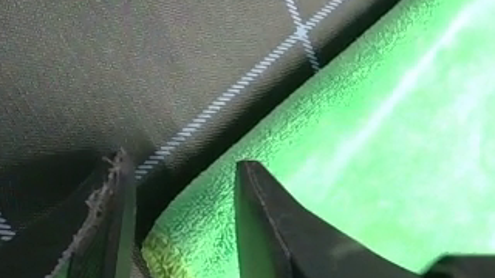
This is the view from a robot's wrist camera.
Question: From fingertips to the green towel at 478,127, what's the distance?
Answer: 15.0 centimetres

